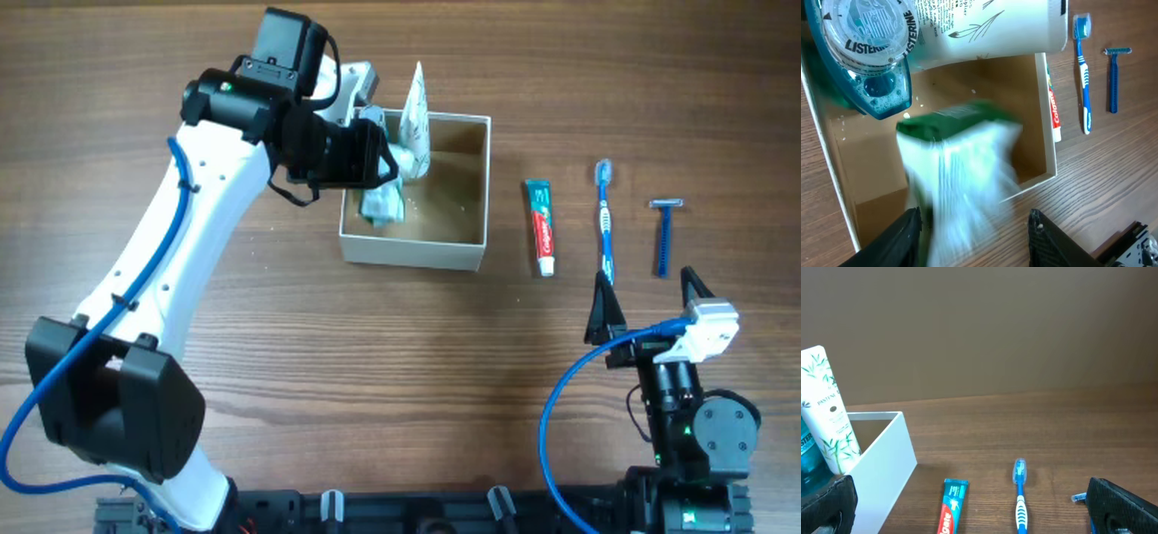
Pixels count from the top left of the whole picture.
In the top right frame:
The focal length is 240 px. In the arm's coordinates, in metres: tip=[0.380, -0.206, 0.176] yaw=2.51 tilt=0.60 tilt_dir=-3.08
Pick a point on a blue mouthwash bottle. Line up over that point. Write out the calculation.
Blue mouthwash bottle: at (867, 45)
Going straight down, the gripper lands at: (892, 151)
Offset right in the image ≈ -0.035 m
Offset up in the image ≈ 0.065 m
Image right, in the arm's axes = (cos(yaw), sin(yaw)) = (cos(2.51), sin(2.51)) = (-0.807, 0.590)
Image up, in the arm's axes = (-sin(yaw), cos(yaw)) = (-0.590, -0.807)
Move = offset right · image right + offset up · image up = -0.035 · (-0.807, 0.590) + 0.065 · (-0.590, -0.807) = (-0.010, -0.073) m
New position = tip + move = (0.380, -0.206) + (-0.010, -0.073) = (0.370, -0.279) m
Distance to move = √((-0.010)² + (-0.073)²) = 0.074 m
Lined up before moving (within 0.02 m)? 0.074 ≥ 0.02, so no
